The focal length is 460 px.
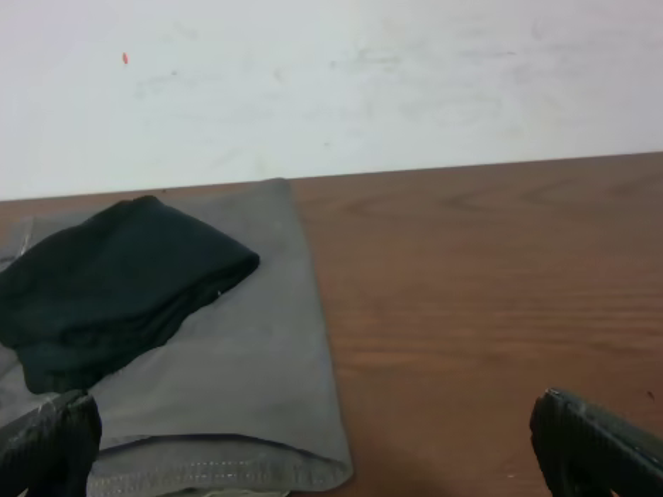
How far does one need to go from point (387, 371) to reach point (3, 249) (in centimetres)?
33.3

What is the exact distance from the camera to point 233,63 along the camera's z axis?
538 mm

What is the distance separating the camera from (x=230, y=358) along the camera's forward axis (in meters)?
0.269

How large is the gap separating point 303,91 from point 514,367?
15.71 inches

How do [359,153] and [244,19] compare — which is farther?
[359,153]

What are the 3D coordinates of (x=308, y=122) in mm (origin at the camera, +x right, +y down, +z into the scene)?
(-30, -159, 581)

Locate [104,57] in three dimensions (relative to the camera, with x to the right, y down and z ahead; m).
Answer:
(-0.266, -0.223, 0.526)

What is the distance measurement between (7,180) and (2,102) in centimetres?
10.7

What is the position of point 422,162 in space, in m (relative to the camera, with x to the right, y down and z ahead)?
(0.121, -0.115, 0.617)

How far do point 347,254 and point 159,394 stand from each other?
251 mm

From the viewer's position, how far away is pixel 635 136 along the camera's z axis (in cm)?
61.4

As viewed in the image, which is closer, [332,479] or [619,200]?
[332,479]

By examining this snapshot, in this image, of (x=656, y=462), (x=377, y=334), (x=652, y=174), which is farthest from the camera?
(x=652, y=174)

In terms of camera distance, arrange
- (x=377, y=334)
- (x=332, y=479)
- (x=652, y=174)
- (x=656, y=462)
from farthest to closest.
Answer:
(x=652, y=174), (x=377, y=334), (x=332, y=479), (x=656, y=462)

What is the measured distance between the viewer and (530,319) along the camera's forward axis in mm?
358

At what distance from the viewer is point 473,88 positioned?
570mm

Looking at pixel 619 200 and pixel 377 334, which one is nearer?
pixel 377 334

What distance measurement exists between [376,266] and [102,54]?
404 mm

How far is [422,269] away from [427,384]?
0.439ft

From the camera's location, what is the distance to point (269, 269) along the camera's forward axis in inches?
13.69

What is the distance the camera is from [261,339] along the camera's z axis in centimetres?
28.8

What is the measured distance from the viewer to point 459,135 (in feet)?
1.972

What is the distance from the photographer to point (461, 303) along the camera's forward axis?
1.243 feet
